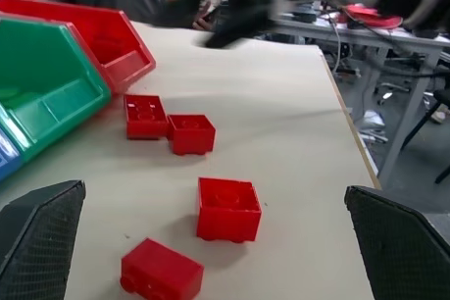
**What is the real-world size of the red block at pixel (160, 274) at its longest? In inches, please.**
1.4 in.

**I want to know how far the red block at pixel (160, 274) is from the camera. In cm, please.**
16.6 cm.

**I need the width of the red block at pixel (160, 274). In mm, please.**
24 mm.

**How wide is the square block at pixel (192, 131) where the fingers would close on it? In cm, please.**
3.6 cm.

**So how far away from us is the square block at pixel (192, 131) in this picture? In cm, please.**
29.1 cm.

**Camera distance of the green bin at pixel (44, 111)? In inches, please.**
9.9 in.

